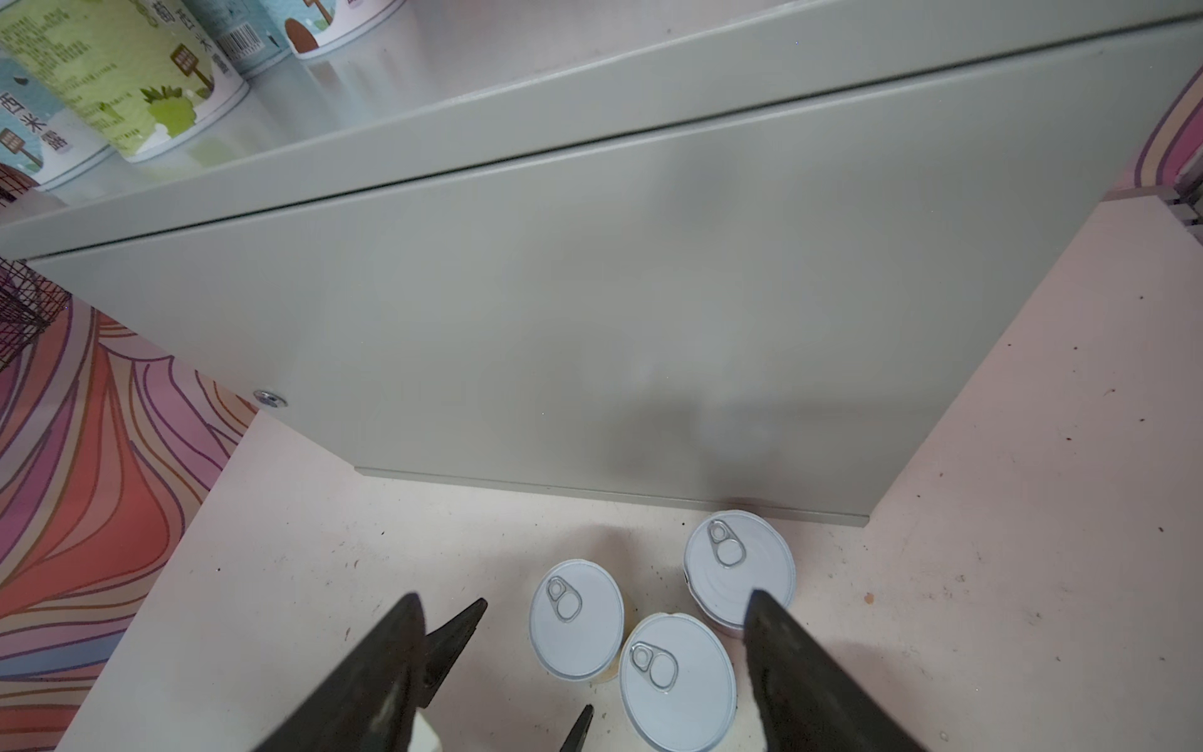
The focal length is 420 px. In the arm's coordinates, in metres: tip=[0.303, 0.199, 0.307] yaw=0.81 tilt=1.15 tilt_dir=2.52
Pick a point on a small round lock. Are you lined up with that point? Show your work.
Small round lock: pixel (270, 396)
Going straight down, the gripper lands at: (683, 686)
Gap right in the image ≈ -0.313 m
Gap up in the image ≈ 0.198 m
Image right, in the arm's axes = (cos(yaw), sin(yaw)) = (cos(0.81), sin(0.81)) = (0.689, 0.724)
Image up, in the arm's axes = (-sin(yaw), cos(yaw)) = (-0.724, 0.689)
Move = gap right · image right + gap up · image up = -0.313 · (0.689, 0.724) + 0.198 · (-0.724, 0.689) = (-0.359, -0.090) m
Goal = tip + move = (0.303, 0.199) + (-0.359, -0.090) = (-0.056, 0.109) m
Length of the move = √((-0.359)² + (-0.090)²) = 0.370 m
Lined up (within 0.02 m)? 0.370 ≥ 0.02, so no
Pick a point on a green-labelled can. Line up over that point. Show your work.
Green-labelled can: pixel (130, 85)
Going straight down, the gripper lands at: (683, 686)
Gap right in the image ≈ -0.188 m
Gap up in the image ≈ 0.206 m
Image right, in the arm's axes = (cos(yaw), sin(yaw)) = (cos(0.81), sin(0.81)) = (0.689, 0.724)
Image up, in the arm's axes = (-sin(yaw), cos(yaw)) = (-0.724, 0.689)
Move = gap right · image right + gap up · image up = -0.188 · (0.689, 0.724) + 0.206 · (-0.724, 0.689) = (-0.279, 0.006) m
Goal = tip + move = (0.303, 0.199) + (-0.279, 0.006) = (0.024, 0.205) m
Length of the move = √((-0.279)² + 0.006²) = 0.279 m
Lined up already (within 0.02 m)? 0.279 ≥ 0.02, so no
